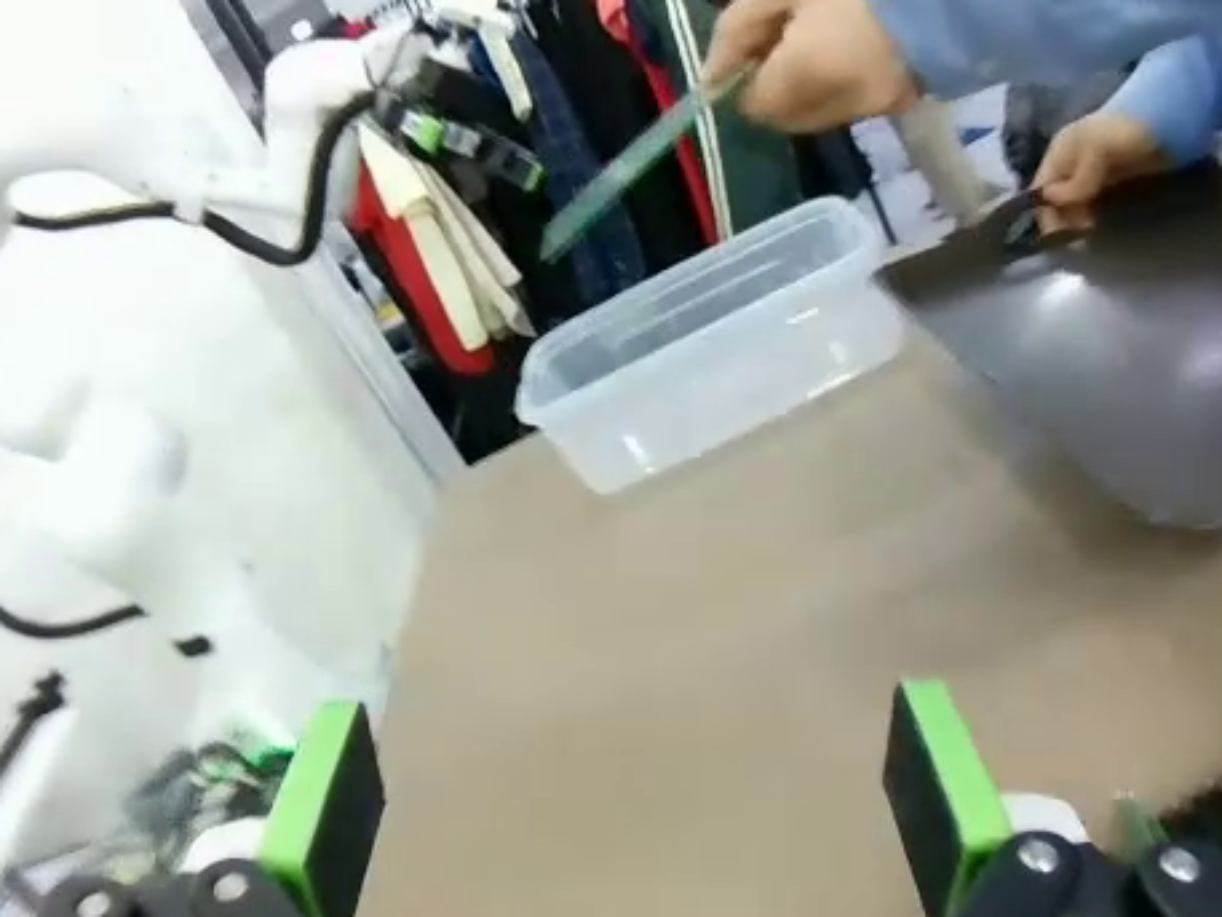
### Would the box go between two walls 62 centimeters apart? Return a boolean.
True

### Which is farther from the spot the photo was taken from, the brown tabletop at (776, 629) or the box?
The box.

